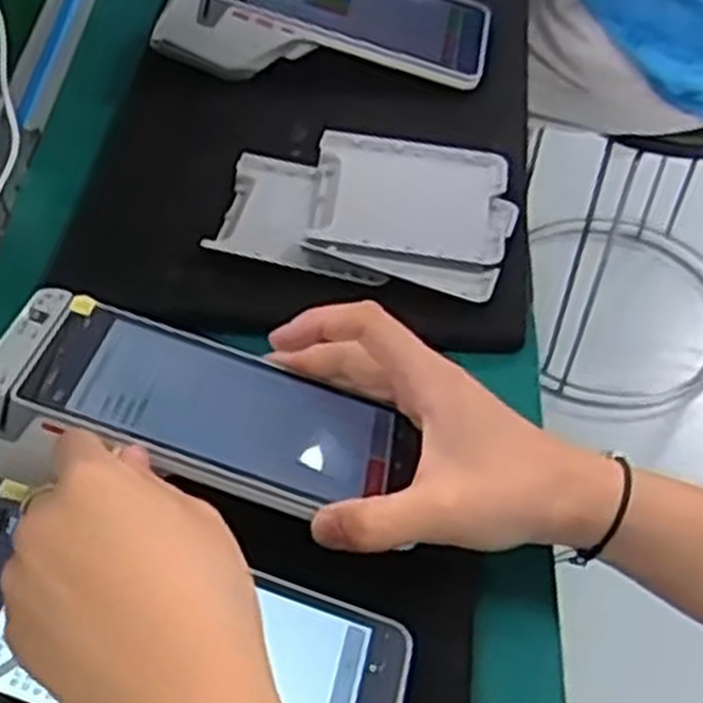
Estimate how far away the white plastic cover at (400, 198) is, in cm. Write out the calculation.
Edges: (319, 186), (517, 212)
Physical size ~ 10.7 cm
Size in pixels = sqrt((517 - 319)**2 + (212 - 186)**2) = 200 px
Focal length ~ 950 px
Depth = focal length * physical size / size in pixels = 950 * 10.7 / 200 = 50.8 cm
